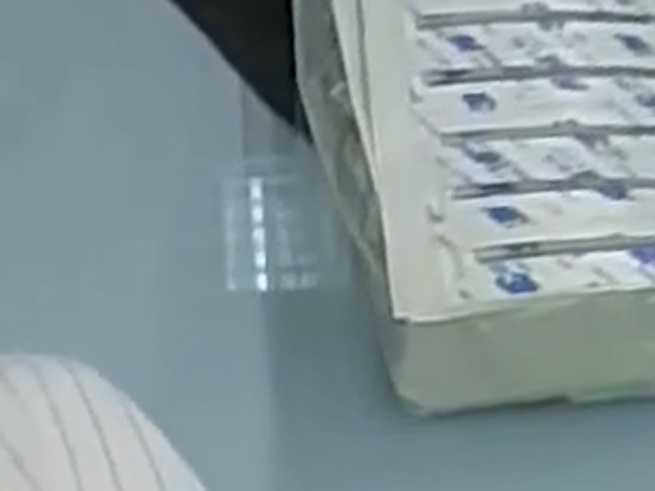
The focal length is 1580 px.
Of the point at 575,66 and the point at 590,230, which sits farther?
the point at 575,66

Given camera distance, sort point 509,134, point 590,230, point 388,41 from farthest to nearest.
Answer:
point 388,41 → point 509,134 → point 590,230

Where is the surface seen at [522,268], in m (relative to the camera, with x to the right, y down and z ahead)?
(0.038, 0.005, 0.311)

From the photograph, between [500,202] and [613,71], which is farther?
[613,71]

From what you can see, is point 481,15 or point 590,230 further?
point 481,15

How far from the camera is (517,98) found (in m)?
0.380

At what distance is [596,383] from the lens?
13.23 inches

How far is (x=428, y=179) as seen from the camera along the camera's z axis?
347 mm

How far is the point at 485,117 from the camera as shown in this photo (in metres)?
0.373

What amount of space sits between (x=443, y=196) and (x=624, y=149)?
48 mm

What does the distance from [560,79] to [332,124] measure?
0.186 ft

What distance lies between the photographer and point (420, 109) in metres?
0.379

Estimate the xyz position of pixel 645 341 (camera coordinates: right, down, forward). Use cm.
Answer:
(6.7, 2.0, 33.0)

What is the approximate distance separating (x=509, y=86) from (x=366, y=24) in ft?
0.158

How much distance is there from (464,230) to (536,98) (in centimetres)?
6.5

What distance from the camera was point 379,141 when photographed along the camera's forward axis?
370 millimetres

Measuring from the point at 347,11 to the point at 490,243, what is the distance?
12.2 cm

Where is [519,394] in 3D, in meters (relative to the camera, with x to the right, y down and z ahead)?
(0.041, 0.032, 0.338)

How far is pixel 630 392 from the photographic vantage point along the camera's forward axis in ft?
1.109

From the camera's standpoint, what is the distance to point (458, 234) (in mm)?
325

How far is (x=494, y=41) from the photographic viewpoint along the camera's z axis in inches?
15.74

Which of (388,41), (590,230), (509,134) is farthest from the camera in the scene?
(388,41)

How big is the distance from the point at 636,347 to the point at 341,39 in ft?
0.421
